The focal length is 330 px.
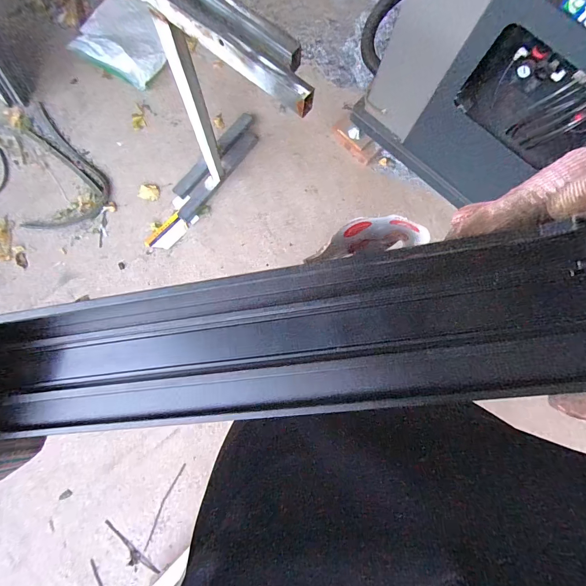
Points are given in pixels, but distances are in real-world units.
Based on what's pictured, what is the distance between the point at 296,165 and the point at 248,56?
923 millimetres

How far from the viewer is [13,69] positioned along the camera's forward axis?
1528 millimetres

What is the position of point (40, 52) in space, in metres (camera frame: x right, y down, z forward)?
(-1.226, -1.168, 1.596)

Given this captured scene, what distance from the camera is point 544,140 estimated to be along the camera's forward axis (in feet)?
3.35

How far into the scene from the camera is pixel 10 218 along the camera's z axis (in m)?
1.54

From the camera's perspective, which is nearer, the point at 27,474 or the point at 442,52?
the point at 442,52

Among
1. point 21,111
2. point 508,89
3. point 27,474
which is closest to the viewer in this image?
point 508,89

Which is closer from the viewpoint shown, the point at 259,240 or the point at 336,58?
the point at 259,240

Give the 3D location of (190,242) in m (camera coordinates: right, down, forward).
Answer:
(-0.463, -0.231, 1.505)

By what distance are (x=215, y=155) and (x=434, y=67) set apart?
0.82 meters

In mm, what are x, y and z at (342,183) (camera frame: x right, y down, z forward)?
(237, -533, 1616)

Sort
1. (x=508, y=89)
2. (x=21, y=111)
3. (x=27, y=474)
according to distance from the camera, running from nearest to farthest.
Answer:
(x=508, y=89)
(x=27, y=474)
(x=21, y=111)

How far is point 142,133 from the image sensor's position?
167.1cm

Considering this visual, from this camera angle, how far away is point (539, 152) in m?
1.04

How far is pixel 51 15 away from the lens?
161.1 centimetres

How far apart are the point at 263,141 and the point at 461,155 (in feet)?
2.82

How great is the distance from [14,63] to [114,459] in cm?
184.4

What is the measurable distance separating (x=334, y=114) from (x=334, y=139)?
13.3 centimetres

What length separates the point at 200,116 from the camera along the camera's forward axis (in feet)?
3.60

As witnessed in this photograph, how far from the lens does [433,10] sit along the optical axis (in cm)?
93.0

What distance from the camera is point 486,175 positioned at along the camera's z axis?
115.4 centimetres

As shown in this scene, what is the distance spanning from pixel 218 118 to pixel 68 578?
2.03 meters

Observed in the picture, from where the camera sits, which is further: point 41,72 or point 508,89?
point 41,72
